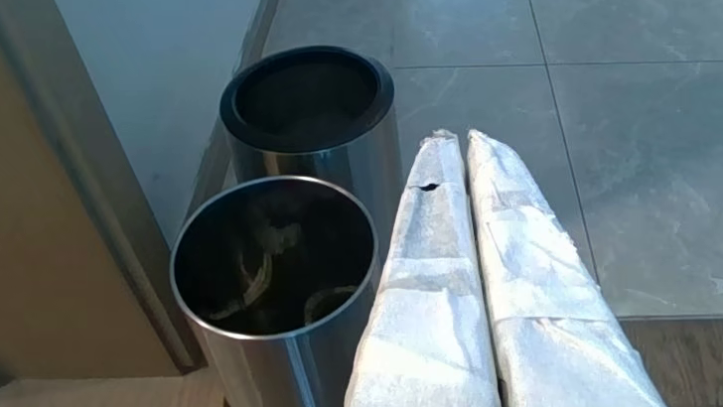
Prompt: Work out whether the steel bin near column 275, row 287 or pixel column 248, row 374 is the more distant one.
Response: The steel bin near column 275, row 287.

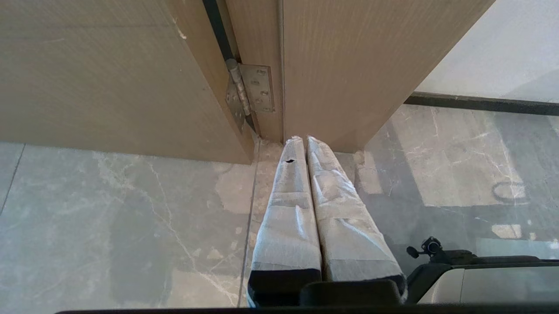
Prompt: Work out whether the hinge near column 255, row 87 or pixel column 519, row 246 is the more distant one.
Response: Pixel column 519, row 246.

